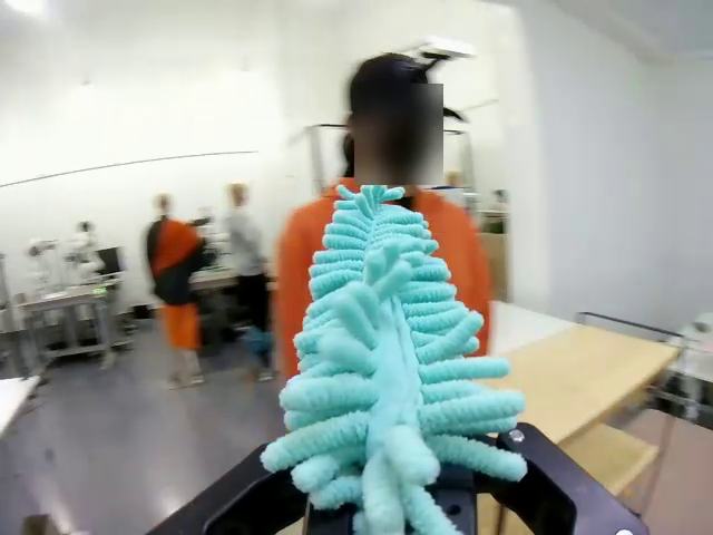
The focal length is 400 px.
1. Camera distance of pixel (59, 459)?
199 cm
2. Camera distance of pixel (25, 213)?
427 cm
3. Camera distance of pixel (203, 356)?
388 cm
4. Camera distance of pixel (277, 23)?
501 cm
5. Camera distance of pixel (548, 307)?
191 cm
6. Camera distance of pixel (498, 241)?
235 cm
